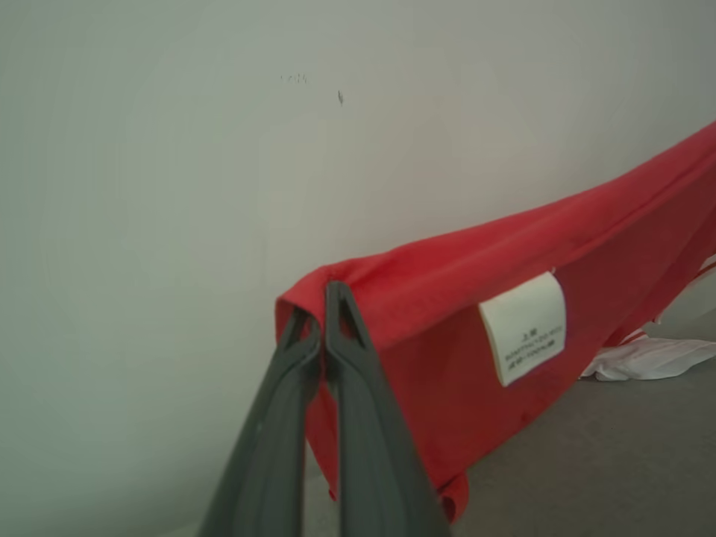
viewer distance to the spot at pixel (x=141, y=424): 29.1 cm
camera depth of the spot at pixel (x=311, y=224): 31.5 cm
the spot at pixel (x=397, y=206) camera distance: 34.2 cm
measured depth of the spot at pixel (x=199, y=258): 30.3 cm
